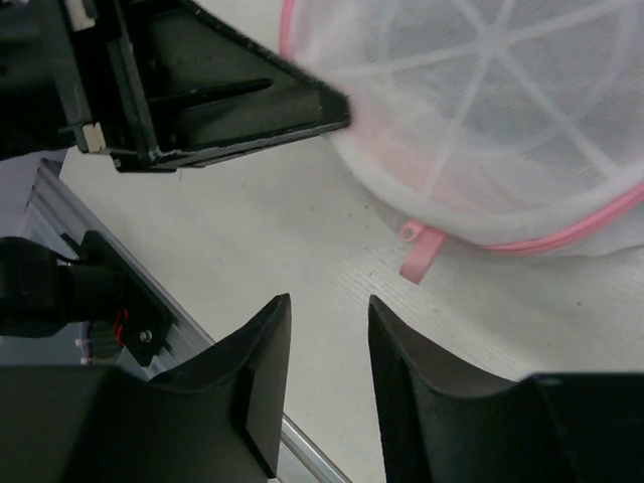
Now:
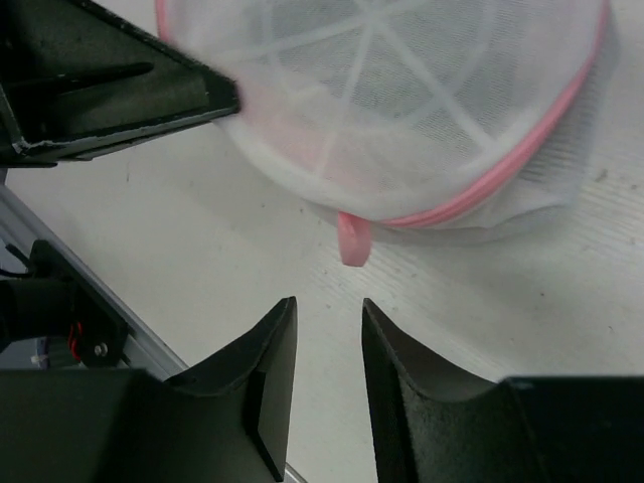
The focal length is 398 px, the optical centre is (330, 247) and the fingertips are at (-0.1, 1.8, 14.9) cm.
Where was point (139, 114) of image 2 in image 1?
[256, 126]
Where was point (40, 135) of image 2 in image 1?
[171, 145]
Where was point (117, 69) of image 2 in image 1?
[240, 85]
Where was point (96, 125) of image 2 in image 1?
[217, 136]
